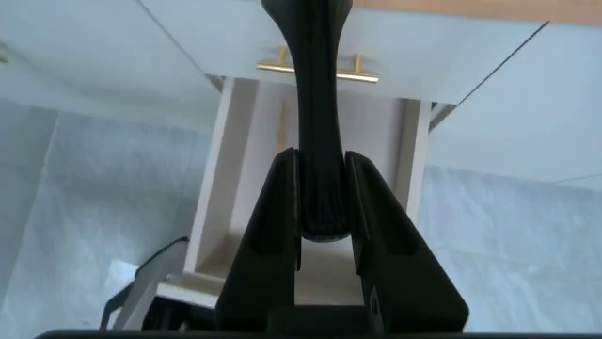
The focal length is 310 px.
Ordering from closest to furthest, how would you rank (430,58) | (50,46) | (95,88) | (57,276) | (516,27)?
1. (516,27)
2. (430,58)
3. (50,46)
4. (95,88)
5. (57,276)

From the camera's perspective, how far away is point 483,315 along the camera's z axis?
924 mm

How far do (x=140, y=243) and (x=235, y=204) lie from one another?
0.665 m

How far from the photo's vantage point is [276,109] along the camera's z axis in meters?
0.681

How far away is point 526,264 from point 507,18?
928 mm

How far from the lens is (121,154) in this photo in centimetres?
115.5

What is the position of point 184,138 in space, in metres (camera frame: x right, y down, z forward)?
(-0.424, -0.105, 1.140)

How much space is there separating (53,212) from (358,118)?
1199mm

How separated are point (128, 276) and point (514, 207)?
1328mm

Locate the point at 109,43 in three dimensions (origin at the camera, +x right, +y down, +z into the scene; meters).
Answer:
(-0.294, -0.192, 0.474)

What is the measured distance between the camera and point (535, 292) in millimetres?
915

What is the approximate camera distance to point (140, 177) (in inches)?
44.81

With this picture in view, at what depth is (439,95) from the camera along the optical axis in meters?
0.508

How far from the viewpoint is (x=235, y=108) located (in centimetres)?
58.4

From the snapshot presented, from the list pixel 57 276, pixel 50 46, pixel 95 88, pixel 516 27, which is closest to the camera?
pixel 516 27

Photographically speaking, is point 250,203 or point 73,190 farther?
point 73,190

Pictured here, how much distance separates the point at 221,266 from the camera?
0.592m

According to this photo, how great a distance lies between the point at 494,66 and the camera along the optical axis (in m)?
0.402

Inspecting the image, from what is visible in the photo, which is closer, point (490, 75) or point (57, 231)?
point (490, 75)

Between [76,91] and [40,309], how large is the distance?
864 mm

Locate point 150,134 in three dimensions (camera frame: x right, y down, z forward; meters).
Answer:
(-0.561, -0.124, 1.154)

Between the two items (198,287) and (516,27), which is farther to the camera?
(198,287)

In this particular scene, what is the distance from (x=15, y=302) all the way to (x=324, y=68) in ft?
5.109
